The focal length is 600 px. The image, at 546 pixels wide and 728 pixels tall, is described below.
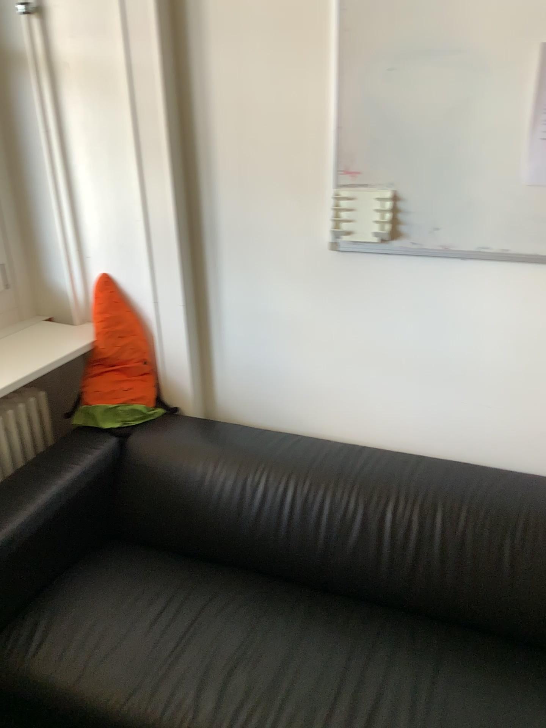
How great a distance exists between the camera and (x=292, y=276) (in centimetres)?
176

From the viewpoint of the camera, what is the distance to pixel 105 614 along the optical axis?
1.53m

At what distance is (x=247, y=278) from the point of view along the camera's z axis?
1.83m

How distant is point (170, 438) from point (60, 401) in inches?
25.3

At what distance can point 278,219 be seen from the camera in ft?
5.63

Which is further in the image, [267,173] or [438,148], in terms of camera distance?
[267,173]

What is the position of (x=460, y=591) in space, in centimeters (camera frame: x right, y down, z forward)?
(48, 59, 152)

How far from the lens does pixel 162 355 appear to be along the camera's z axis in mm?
2020

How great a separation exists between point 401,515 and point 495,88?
106cm

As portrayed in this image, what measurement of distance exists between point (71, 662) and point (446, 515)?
3.19 ft

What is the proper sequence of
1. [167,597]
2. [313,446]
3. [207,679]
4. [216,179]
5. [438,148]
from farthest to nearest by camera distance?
[313,446] > [216,179] > [167,597] > [438,148] > [207,679]

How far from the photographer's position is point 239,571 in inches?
67.8

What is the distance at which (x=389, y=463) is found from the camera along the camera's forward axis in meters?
1.78

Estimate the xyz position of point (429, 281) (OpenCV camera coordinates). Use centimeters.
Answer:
(42, -20, 160)

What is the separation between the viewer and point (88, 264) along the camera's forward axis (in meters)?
2.02

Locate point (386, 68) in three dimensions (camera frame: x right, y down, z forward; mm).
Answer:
(274, -686, 1437)

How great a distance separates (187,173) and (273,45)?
0.43m

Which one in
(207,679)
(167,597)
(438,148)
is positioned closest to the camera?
(207,679)

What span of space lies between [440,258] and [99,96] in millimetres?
1095

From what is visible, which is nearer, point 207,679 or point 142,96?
point 207,679

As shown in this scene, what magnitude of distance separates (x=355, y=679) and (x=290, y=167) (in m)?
1.28

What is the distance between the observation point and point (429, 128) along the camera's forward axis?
144 centimetres

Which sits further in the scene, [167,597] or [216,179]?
[216,179]
